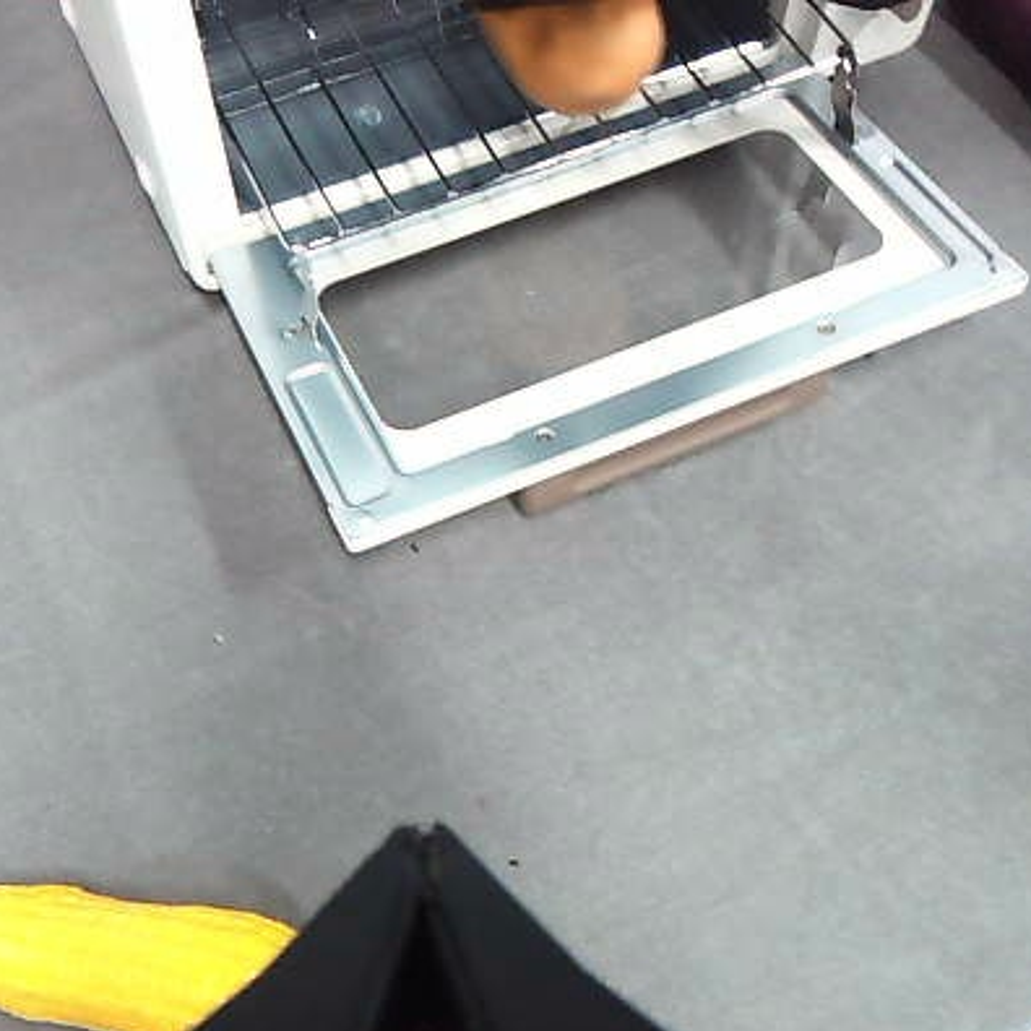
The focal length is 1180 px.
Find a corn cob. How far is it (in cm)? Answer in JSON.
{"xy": [102, 954], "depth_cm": 36.6}
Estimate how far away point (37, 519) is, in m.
0.492
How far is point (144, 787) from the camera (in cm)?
43.5
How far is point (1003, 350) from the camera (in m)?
0.506
